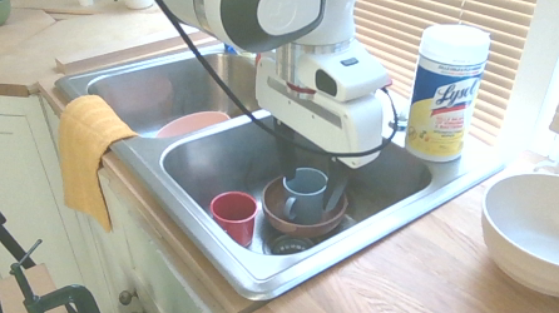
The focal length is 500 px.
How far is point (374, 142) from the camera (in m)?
0.528
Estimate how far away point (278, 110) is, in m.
0.625
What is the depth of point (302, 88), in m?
0.550
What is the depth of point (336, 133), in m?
0.544
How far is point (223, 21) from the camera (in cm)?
42.7
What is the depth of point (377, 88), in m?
0.508
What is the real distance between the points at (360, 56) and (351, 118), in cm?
7.0
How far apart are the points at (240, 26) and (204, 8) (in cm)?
4.2
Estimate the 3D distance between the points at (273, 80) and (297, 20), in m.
0.175
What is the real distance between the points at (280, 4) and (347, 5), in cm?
9.8
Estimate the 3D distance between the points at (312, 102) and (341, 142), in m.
0.061
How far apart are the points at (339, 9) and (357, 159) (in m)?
0.154
